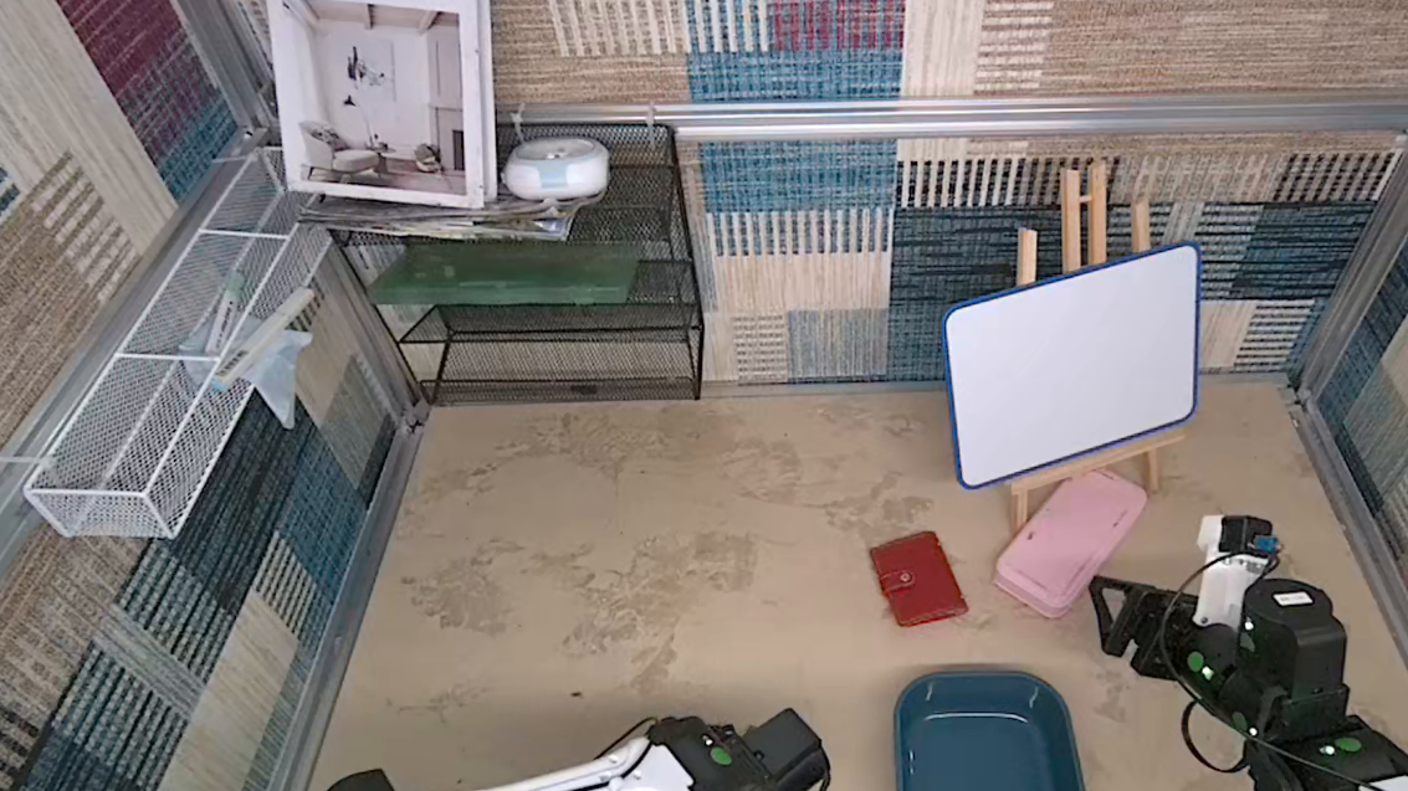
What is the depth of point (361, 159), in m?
0.83
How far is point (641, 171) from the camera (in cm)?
96.8
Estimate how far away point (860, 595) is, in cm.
103.5
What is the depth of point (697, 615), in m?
1.03
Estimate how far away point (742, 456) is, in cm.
116.5
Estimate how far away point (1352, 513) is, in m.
1.15
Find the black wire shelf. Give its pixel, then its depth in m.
(644, 349), 1.216 m
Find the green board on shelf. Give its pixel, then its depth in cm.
(419, 272), 101.8 cm
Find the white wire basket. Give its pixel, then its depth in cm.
(134, 457), 71.8 cm
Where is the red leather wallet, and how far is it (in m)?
(922, 584), 1.031 m
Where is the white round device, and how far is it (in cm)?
(536, 169), 87.9 cm
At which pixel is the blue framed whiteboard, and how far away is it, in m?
(1088, 363), 0.957 m
